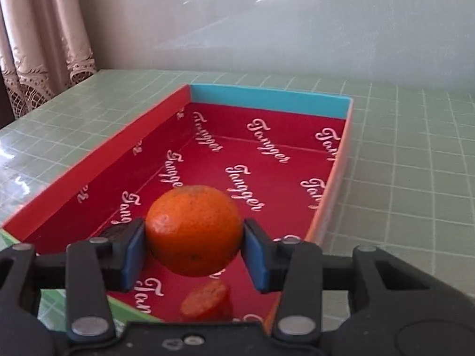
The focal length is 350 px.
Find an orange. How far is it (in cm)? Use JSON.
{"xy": [193, 225], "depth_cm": 11.3}
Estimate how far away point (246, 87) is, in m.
0.328
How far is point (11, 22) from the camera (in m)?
0.604
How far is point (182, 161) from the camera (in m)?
0.335
